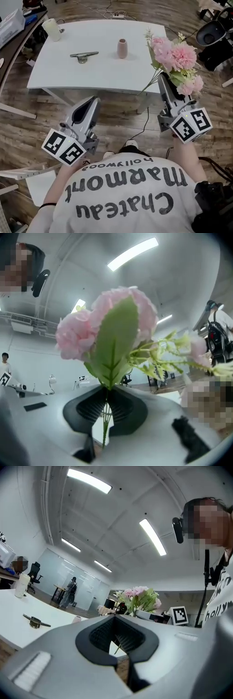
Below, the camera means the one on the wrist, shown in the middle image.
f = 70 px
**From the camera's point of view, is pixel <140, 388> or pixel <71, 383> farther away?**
pixel <140, 388>

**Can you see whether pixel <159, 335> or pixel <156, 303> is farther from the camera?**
pixel <159, 335>

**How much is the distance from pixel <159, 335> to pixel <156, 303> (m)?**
approximately 1.95 meters

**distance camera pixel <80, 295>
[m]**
approximately 1.85 meters

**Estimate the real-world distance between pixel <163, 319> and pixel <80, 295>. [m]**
approximately 3.80 meters

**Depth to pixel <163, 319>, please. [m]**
approximately 3.00 meters

